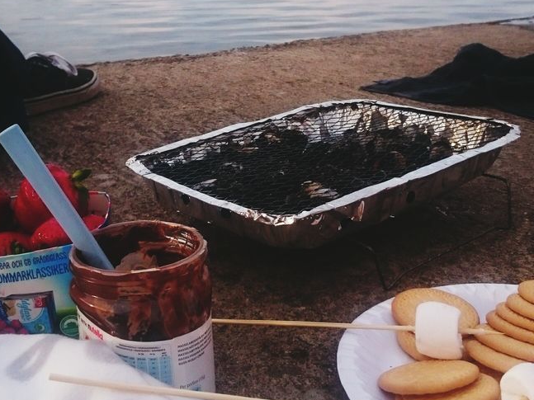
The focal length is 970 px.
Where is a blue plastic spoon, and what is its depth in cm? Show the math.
Pixel: (52, 195)
Endpoints: (6, 129), (105, 269)
Size in the image = √((105 − 6)² + (269 − 129)²) = 171 px
Real size ≈ 9.6 cm
Depth = focal length × real size / size in the image = 970 × 9.6 / 171 = 54.5 cm
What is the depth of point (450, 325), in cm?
60.6
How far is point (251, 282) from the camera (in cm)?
87.6
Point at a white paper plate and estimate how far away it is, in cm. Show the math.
Pixel: (386, 347)
Endpoints: (342, 381), (511, 284)
Size in the image = √((511 − 342)² + (381 − 284)²) = 195 px
Real size ≈ 12.9 cm
Depth = focal length × real size / size in the image = 970 × 12.9 / 195 = 64.2 cm
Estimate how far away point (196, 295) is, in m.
0.541
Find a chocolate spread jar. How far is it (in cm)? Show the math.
Pixel: (150, 299)
Endpoints: (110, 226), (196, 388)
Size in the image = √((196 − 110)² + (388 − 226)²) = 183 px
Real size ≈ 10.2 cm
Depth = focal length × real size / size in the image = 970 × 10.2 / 183 = 54.1 cm
